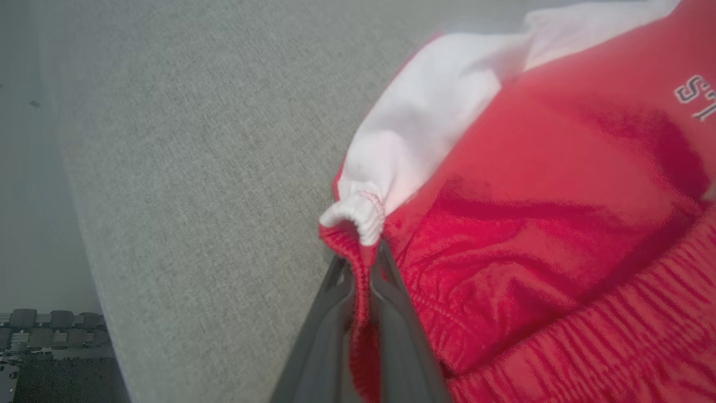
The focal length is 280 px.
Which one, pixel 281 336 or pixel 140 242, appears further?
pixel 140 242

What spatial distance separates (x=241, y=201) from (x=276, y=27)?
115 mm

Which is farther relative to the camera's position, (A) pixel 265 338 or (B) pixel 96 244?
(B) pixel 96 244

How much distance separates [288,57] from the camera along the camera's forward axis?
0.154m

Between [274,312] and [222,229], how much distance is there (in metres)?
0.046

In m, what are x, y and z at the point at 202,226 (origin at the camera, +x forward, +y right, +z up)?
(0.129, -0.072, -0.001)

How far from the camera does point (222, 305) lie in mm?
115

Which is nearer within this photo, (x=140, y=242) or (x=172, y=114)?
(x=140, y=242)

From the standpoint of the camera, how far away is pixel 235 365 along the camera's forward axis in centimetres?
10.7

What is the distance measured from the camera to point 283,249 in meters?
0.117

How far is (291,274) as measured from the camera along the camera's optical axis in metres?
0.113

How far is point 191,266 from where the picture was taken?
124mm

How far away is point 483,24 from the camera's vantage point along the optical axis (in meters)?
0.149

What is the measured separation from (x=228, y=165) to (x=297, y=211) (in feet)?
0.152

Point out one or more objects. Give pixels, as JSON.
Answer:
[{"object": "shorts", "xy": [531, 196]}]

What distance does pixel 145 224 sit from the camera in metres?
0.136

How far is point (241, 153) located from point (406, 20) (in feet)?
0.391

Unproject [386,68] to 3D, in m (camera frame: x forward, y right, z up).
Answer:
(0.143, 0.015, 0.081)
